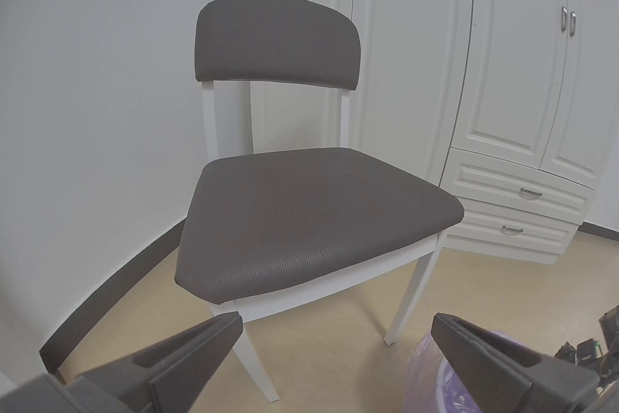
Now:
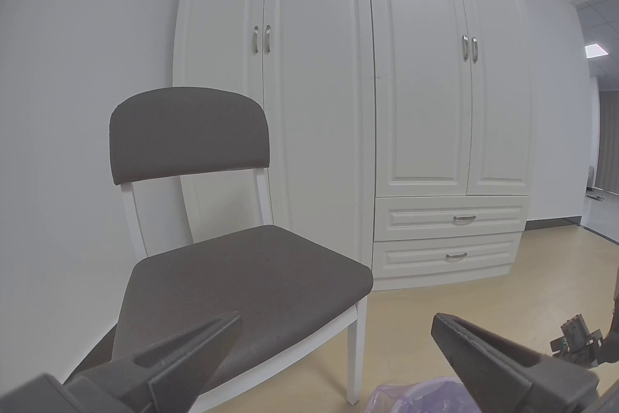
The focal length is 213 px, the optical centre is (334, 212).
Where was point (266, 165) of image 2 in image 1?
[353, 87]
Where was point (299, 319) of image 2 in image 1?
[401, 226]
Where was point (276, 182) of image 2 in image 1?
[355, 111]
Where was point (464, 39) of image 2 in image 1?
[563, 11]
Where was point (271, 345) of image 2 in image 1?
[374, 244]
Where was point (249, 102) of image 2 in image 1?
[345, 20]
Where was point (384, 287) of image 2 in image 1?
hidden
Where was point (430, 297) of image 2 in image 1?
[477, 264]
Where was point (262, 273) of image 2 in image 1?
[352, 183]
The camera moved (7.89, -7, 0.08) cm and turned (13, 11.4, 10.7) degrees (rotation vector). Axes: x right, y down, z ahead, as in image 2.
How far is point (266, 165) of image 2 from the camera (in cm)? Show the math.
Match in image 1: (353, 87)
Lens distortion: too large to triangulate
Depth ~ 56.1 cm
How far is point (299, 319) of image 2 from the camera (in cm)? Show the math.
Match in image 1: (401, 226)
Lens distortion: too large to triangulate
Depth ~ 23.9 cm
